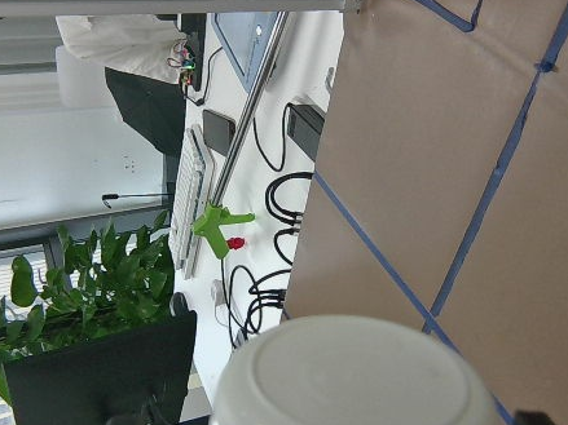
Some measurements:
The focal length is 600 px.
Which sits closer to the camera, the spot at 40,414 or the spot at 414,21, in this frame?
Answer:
the spot at 414,21
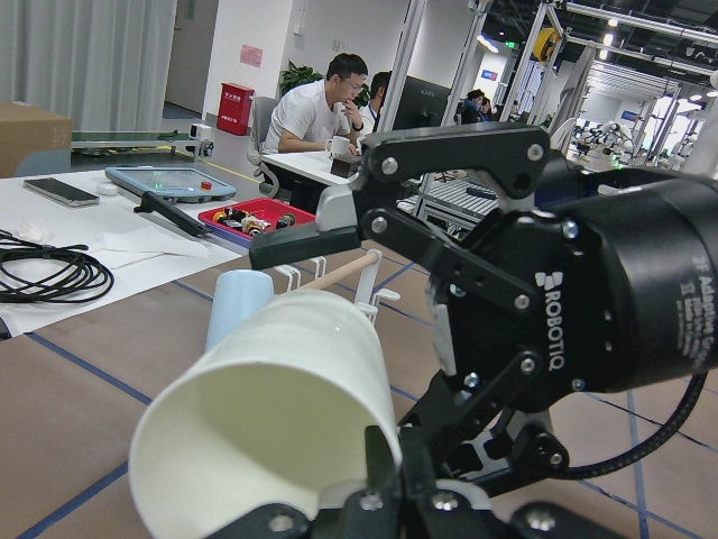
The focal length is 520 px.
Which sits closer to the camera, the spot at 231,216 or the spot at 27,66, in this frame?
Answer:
the spot at 231,216
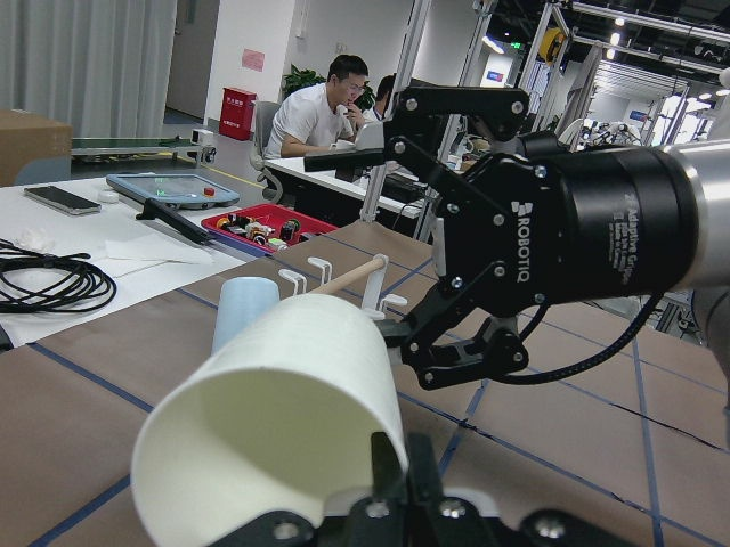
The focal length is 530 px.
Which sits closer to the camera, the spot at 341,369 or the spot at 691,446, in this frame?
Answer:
the spot at 341,369
